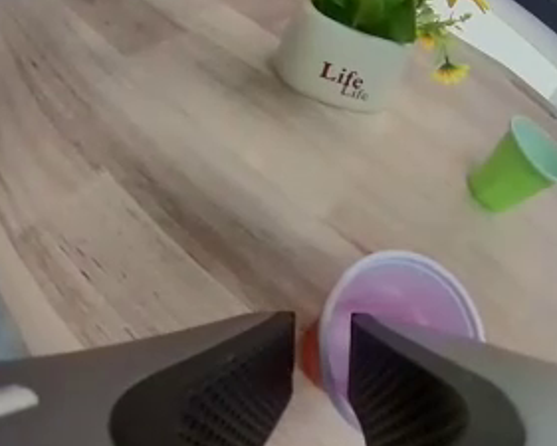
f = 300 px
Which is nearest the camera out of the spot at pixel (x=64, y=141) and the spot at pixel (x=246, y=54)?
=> spot at pixel (x=64, y=141)
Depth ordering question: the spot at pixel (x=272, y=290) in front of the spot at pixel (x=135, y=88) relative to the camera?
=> yes
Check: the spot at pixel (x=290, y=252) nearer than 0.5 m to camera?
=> yes
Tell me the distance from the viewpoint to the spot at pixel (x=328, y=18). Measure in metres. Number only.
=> 0.203
